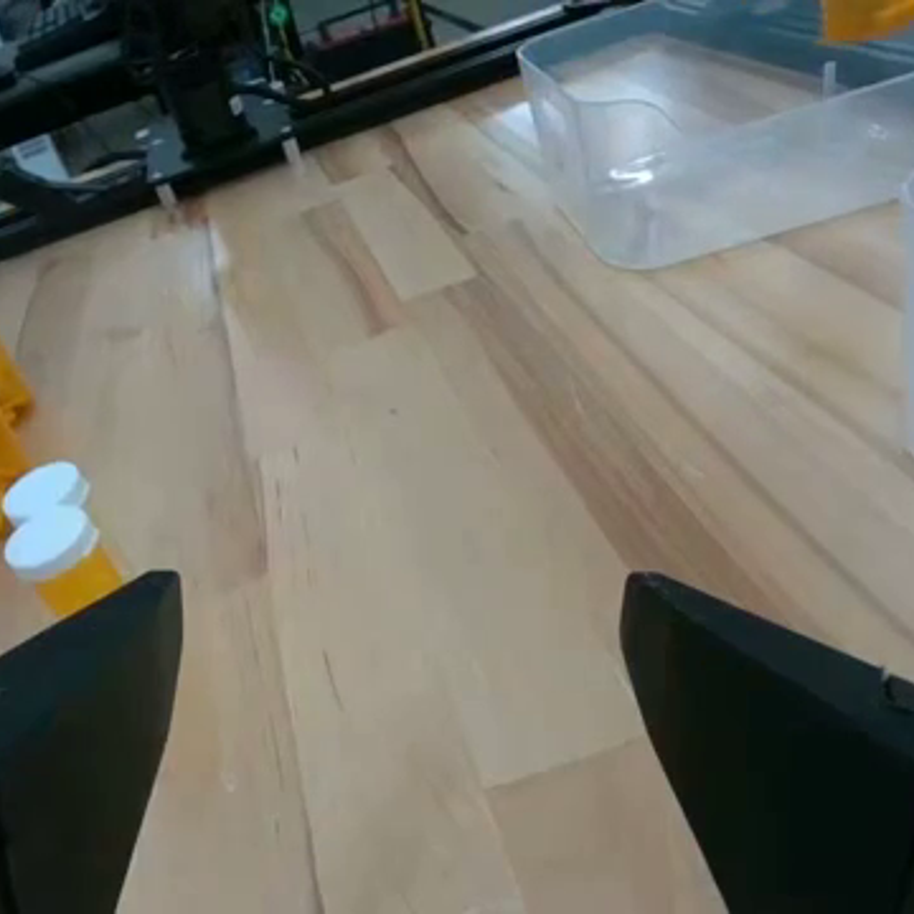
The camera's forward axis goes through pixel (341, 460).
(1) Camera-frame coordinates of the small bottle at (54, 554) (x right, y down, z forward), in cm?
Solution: (-8.2, 2.7, 23.9)
